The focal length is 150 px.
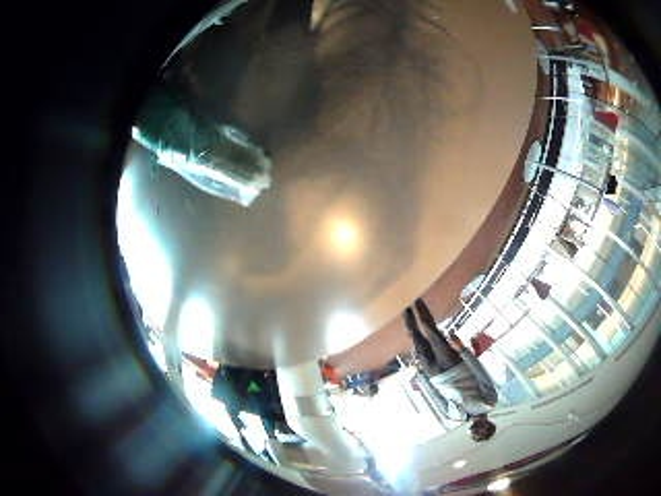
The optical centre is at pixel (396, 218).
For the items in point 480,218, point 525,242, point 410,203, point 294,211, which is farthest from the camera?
point 525,242

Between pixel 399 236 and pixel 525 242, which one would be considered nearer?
pixel 399 236

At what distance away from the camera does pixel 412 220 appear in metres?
0.099

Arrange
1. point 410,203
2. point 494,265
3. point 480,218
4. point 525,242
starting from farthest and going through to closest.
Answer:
point 494,265 > point 525,242 > point 480,218 > point 410,203

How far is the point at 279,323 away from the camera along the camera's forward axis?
3.68 inches

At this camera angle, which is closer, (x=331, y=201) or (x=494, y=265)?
(x=331, y=201)

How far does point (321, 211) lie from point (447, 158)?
0.077 meters

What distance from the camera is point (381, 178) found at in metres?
0.077

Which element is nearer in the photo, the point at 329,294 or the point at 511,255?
the point at 329,294

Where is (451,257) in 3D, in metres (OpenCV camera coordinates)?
(0.054, 0.038, 0.144)

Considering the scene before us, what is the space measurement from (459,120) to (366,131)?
0.056 meters

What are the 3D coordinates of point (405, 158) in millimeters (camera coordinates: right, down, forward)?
(5, -31, 77)

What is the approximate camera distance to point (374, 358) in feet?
8.023

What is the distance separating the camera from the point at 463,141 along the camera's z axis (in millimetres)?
86

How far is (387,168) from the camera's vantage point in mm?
76

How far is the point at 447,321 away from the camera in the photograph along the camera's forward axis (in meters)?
3.097

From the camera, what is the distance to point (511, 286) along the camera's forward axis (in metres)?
2.277

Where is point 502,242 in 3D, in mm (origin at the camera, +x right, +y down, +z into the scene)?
(1857, 427, 2359)

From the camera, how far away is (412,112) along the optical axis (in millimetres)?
66

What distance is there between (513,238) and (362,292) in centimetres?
314.7

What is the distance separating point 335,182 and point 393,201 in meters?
0.033

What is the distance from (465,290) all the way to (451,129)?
310.9 centimetres
